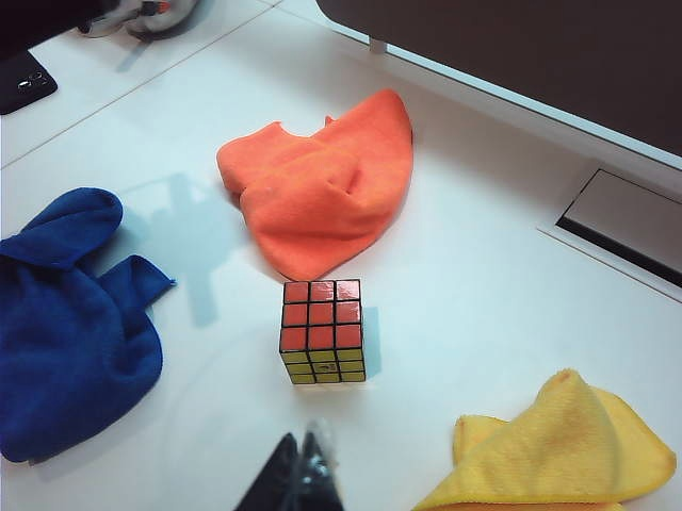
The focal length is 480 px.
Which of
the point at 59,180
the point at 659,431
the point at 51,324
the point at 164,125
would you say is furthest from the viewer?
the point at 164,125

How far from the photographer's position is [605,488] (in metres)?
0.29

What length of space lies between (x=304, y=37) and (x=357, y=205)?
369 millimetres

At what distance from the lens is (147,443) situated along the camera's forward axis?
13.99 inches

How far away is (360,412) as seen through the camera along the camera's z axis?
359 mm

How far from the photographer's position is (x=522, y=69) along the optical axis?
1.679 ft

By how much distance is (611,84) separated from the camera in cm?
46.1

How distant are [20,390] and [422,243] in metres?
0.34

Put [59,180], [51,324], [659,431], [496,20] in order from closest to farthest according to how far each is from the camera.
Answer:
[659,431], [51,324], [496,20], [59,180]

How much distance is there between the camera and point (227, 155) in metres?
0.49

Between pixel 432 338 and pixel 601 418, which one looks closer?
pixel 601 418

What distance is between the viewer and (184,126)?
574 mm

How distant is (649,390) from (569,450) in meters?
0.11

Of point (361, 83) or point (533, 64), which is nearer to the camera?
point (533, 64)

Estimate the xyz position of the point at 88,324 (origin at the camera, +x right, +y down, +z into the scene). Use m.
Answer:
(-0.205, 0.056, 0.388)

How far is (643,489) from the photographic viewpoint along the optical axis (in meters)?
0.29

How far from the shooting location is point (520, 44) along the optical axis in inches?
19.45

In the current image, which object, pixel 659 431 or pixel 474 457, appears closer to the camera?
pixel 474 457

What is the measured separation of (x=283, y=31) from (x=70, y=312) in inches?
18.99

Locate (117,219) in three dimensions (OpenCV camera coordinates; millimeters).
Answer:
(-216, -32, 459)

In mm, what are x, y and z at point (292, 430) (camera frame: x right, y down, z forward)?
(-40, 129, 354)

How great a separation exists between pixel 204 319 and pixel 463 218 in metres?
0.26

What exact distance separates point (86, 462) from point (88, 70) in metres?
0.53
